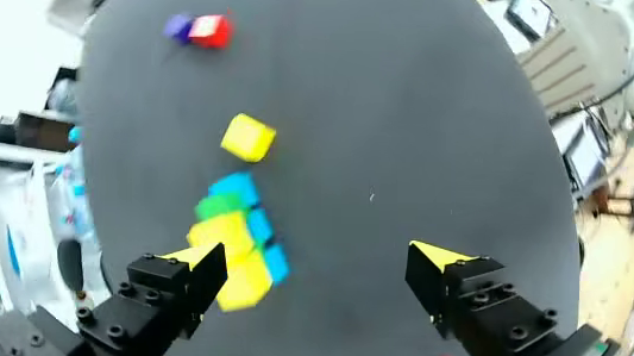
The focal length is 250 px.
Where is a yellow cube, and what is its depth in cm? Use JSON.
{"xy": [249, 138], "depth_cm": 22.0}
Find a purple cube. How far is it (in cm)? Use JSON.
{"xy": [177, 27], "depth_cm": 25.5}
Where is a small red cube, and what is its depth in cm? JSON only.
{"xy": [212, 29], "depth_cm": 24.1}
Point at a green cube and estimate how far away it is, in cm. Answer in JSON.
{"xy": [212, 206], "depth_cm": 18.9}
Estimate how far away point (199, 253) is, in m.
0.088
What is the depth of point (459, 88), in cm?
21.5
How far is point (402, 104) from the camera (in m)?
0.225
